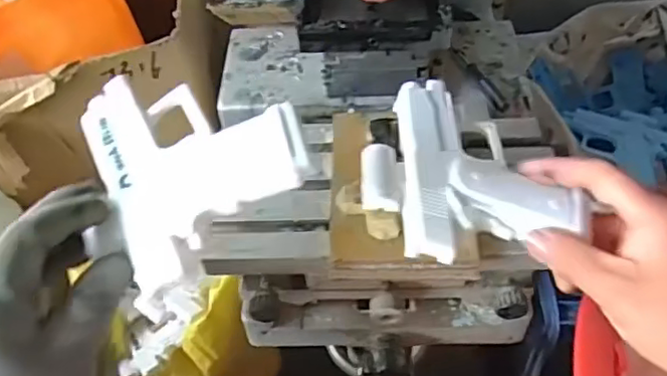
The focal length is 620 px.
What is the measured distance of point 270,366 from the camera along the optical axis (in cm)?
86.6

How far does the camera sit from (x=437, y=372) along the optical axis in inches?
42.90

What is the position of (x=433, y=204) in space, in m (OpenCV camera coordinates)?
(0.056, 0.009, 0.346)

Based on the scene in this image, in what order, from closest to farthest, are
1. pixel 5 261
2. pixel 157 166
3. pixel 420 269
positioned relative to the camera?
pixel 5 261 < pixel 157 166 < pixel 420 269

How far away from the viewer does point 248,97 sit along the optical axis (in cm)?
58.8

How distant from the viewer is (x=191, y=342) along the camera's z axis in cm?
73.7

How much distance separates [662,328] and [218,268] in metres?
0.253

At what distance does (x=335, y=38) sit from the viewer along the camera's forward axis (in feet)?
1.544

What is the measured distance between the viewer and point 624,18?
33.05 inches

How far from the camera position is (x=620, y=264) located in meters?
0.306

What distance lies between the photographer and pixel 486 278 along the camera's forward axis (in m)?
0.408

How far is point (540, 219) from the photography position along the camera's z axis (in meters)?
0.344

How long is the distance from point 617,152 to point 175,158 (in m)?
0.622

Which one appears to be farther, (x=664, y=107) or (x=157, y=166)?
(x=664, y=107)

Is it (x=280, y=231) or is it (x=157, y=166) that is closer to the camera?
(x=157, y=166)

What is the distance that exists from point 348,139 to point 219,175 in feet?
0.457

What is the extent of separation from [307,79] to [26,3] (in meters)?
0.404

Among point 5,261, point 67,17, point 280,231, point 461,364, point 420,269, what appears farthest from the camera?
point 461,364

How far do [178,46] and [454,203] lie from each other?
46.5 centimetres

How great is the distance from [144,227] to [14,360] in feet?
0.268

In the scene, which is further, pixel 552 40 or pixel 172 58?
pixel 552 40

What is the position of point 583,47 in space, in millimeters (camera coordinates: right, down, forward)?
(340, -191, 841)

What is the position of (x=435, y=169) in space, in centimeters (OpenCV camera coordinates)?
(6.0, -1.1, 36.3)
